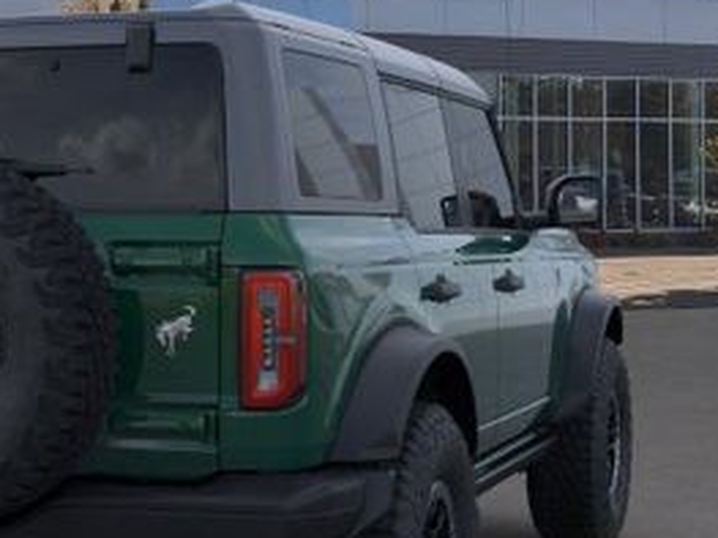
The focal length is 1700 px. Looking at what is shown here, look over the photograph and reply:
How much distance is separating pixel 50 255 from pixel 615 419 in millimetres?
4045

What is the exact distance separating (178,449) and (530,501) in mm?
3254

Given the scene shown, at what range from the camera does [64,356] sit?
4.07 meters

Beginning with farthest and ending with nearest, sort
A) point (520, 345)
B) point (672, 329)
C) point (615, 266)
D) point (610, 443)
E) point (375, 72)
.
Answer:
1. point (615, 266)
2. point (672, 329)
3. point (610, 443)
4. point (520, 345)
5. point (375, 72)

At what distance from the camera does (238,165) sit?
438cm

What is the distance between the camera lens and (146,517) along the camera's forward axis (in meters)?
4.23

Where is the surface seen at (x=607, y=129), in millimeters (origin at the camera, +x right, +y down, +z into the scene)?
(6134, -3476, 43243)

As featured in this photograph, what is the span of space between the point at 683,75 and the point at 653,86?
3.00 ft

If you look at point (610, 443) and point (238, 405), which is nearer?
point (238, 405)

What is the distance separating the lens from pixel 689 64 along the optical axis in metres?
44.1

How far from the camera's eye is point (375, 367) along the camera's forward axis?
4.57m

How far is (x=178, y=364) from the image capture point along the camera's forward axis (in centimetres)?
431

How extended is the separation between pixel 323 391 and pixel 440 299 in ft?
3.23

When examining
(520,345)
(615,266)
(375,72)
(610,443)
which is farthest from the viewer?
(615,266)

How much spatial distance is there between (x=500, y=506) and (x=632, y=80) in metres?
35.8

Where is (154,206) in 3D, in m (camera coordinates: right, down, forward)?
(-0.53, -0.16, 4.43)

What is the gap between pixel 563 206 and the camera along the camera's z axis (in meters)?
6.91

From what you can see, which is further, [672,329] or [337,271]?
[672,329]

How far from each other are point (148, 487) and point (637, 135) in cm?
4029

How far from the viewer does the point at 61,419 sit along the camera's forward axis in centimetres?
407

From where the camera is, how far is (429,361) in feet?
15.7

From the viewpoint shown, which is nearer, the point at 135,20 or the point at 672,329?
the point at 135,20

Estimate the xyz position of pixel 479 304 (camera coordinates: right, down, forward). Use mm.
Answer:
(397, 118, 5781)
